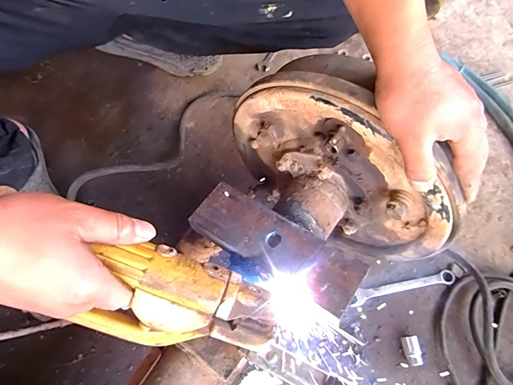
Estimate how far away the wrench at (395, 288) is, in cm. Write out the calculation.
Edge pixels: (354, 299), (454, 274)
Real size across the line of sight ≈ 16.9 cm
Size in the image = √((454 − 354)² + (299 − 274)²) = 103 px
Focal length ≈ 340 px
Depth = focal length × real size / size in the image = 340 × 16.9 / 103 = 55.8 cm
